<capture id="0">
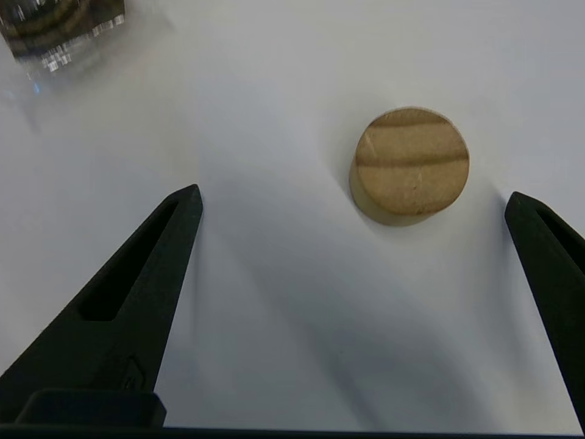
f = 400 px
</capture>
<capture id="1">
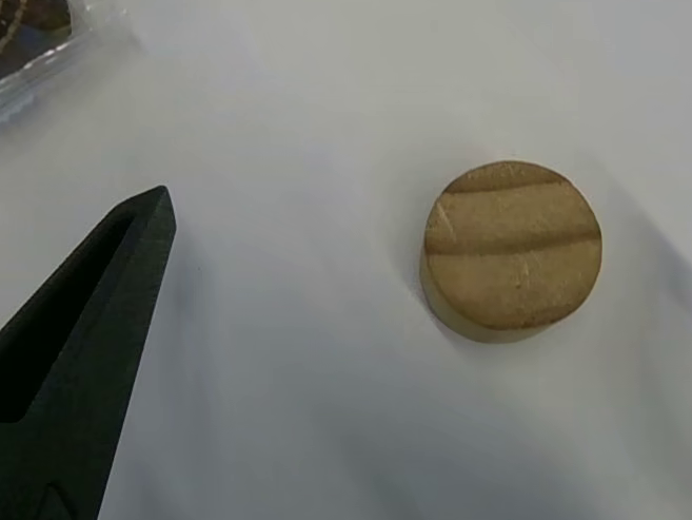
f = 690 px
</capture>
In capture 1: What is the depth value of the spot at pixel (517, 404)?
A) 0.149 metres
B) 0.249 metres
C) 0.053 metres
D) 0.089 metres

A

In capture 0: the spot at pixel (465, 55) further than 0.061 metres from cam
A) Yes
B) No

A

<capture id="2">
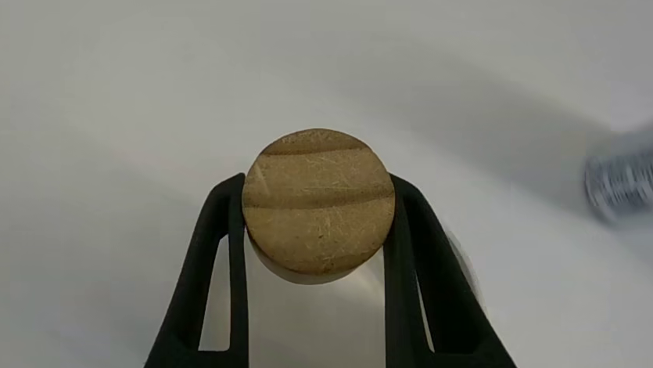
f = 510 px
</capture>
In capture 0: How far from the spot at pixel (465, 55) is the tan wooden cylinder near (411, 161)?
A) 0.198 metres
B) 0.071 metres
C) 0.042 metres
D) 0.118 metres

B

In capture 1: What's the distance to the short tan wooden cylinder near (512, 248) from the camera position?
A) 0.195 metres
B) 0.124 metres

B

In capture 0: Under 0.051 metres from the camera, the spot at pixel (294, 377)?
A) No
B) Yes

A

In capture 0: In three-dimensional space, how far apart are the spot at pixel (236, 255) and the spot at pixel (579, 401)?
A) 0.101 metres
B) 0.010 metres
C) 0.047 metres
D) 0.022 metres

A

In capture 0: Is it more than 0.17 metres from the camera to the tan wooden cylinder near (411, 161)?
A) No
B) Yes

A

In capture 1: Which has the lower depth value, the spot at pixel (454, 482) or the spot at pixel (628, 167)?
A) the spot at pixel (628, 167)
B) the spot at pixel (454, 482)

B

